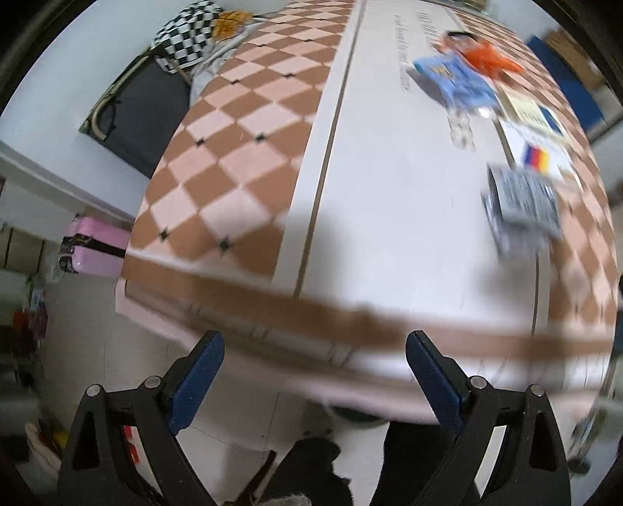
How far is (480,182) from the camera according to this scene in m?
0.158

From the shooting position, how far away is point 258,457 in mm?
746

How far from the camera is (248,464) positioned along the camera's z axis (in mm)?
740

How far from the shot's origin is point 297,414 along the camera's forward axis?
2.547ft

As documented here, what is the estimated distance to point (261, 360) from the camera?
158 mm

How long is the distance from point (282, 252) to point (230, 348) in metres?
0.082

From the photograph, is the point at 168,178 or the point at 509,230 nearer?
the point at 509,230

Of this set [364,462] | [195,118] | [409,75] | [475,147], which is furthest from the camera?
[364,462]

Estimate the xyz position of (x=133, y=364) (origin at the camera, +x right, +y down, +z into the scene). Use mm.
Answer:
(-955, 532, 923)

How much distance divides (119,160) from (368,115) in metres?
1.012

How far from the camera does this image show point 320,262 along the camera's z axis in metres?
0.165

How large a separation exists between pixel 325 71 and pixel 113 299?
1507 mm

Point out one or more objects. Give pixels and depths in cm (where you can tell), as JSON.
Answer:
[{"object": "checkered cloth", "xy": [183, 35]}, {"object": "blue packet", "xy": [456, 81]}, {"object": "grey printed packet", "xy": [521, 202]}, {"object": "checkered table", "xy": [241, 163], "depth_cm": 19.7}, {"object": "orange wrapper", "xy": [486, 56]}, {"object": "pink suitcase", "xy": [94, 249]}]

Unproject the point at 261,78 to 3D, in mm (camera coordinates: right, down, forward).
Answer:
(-65, -236, 230)

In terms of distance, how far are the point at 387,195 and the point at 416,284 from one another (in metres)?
0.069

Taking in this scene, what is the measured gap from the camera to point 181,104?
27.31 inches

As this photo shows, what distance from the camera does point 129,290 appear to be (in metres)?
0.194

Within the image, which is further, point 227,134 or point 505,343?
point 227,134
